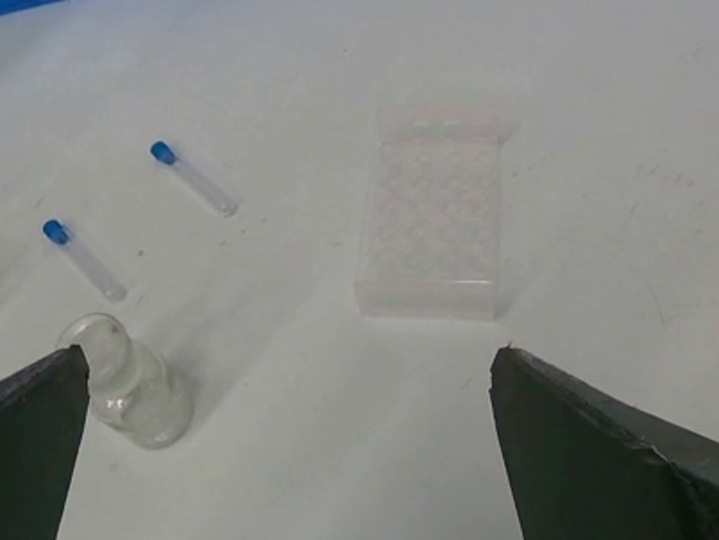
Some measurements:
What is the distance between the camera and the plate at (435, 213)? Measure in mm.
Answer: 443 mm
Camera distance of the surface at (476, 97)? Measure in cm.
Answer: 49 cm
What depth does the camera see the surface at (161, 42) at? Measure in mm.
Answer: 571 mm
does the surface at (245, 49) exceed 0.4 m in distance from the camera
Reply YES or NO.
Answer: YES
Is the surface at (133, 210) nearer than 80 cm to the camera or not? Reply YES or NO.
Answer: YES
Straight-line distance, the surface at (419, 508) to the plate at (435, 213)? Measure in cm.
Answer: 18 cm
